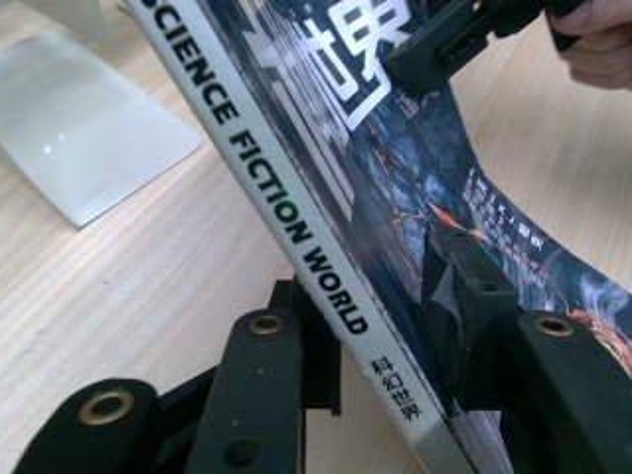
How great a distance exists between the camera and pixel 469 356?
7.6 cm

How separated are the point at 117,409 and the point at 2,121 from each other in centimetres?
24.8

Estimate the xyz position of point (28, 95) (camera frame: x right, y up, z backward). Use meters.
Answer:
(-0.165, 0.081, -0.258)

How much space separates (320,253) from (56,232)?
0.640 feet

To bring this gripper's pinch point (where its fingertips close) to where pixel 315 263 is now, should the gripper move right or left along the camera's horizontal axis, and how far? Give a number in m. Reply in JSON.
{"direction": "left", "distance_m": 0.018}

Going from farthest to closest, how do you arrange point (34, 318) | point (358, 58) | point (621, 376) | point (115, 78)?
point (115, 78) > point (34, 318) > point (358, 58) > point (621, 376)

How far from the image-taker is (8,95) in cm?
25.6

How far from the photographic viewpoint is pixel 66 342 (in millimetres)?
188

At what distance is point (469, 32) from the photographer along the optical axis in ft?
0.554

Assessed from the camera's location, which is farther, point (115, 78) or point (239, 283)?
point (115, 78)

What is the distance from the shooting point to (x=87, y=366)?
0.183m

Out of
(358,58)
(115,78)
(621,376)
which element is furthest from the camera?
(115,78)

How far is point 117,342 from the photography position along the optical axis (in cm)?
19.0

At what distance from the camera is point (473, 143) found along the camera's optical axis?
11.15 inches

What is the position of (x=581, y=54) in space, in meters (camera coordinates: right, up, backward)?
(0.131, 0.090, -0.200)

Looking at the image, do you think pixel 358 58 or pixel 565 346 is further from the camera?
pixel 358 58

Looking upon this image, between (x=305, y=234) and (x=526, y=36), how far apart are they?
1.306 feet

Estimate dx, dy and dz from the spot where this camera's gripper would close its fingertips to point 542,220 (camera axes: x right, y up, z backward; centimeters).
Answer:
(12.2, 1.8, -14.3)

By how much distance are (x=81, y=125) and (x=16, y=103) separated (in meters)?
0.039

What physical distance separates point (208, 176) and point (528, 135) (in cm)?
22.1

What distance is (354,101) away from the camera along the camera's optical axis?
161 millimetres

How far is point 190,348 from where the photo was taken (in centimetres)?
19.1

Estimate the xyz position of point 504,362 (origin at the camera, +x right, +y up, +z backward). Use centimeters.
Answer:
(3.3, -2.2, -7.3)

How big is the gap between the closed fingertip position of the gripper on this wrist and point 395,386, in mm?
44

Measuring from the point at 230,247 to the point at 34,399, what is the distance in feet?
0.326

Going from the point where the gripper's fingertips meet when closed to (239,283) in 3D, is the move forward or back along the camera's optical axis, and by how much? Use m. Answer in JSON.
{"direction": "forward", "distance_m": 0.098}

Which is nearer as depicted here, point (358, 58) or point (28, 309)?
point (358, 58)
